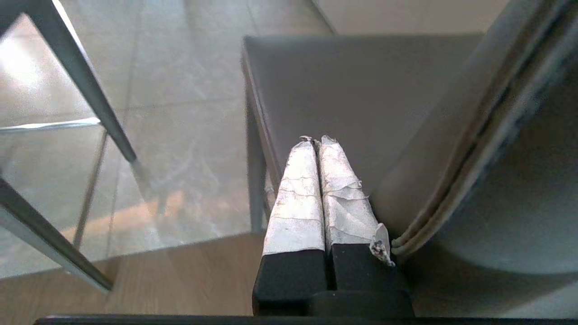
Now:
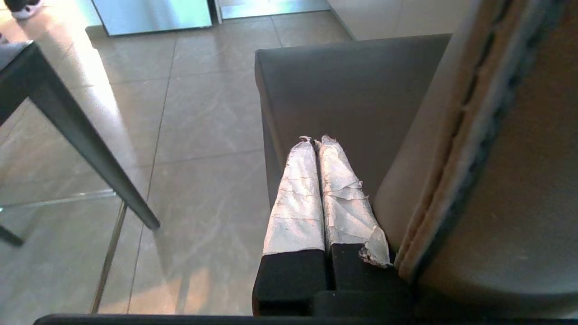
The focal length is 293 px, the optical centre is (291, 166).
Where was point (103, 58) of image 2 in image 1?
[65, 8]
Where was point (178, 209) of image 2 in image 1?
[153, 145]
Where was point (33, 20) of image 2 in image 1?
out of view
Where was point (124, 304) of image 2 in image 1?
[108, 218]
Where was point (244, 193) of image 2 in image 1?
[214, 133]
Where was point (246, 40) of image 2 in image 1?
[215, 2]
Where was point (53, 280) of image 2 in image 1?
[38, 201]
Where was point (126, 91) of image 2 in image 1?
[94, 42]
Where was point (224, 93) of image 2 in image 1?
[193, 48]
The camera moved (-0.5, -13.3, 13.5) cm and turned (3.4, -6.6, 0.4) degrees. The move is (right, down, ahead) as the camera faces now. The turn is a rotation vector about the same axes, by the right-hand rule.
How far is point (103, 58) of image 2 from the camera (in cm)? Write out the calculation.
In image 1: (65, 8)
Lens distortion: small
With the camera's turn undone = (65, 8) rotated by (-3.4, 6.6, -0.4) degrees = (119, 42)
Disparity in x = 119 - 103 = 16 px
Pixels from centre = 119 - 291 = -172 px
Depth = (focal length · move right - pixels from centre · move ahead) / disparity = (293 · (-0.5) - (-172) · 13.5) / 16 = (-146.5 - (-2322)) / 16 = 2175.5 / 16 = 136.0 cm
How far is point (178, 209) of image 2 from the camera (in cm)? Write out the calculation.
In image 1: (153, 145)
Lens distortion: small
With the camera's turn undone = (153, 145) rotated by (-3.4, 6.6, -0.4) degrees = (192, 164)
Disparity in y = 164 - 209 = -45 px
Pixels from centre = 164 - 166 = -2 px
Depth = (focal length · move down - pixels from centre · move ahead) / disparity = (293 · (-13.3) - (-2) · 13.5) / (-45) = (-3896.9 - (-27)) / (-45) = -3869.9 / (-45) = 86.0 cm
